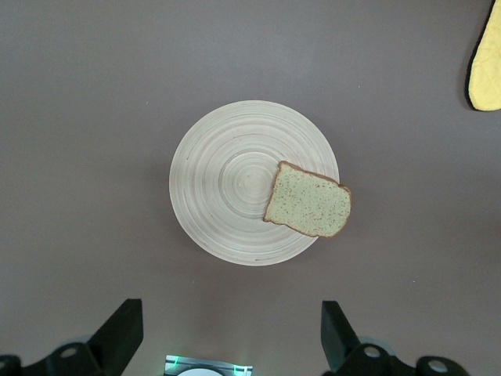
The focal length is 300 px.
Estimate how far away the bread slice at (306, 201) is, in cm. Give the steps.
True size ≈ 13.8 cm
Edge pixels: (272, 190), (348, 215)
Apparent size = √((348 - 272)² + (215 - 190)²) = 80 px
Depth = focal length · true size / apparent size = 300 · 13.8 / 80 = 51.8 cm
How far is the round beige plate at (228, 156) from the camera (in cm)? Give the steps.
True size ≈ 30.0 cm
Edge pixels: (221, 258), (281, 105)
Apparent size = √((281 - 221)² + (258 - 105)²) = 164 px
Depth = focal length · true size / apparent size = 300 · 30.0 / 164 = 54.9 cm
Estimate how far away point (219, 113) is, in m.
0.505
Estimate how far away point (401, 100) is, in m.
0.534
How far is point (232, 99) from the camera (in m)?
0.535
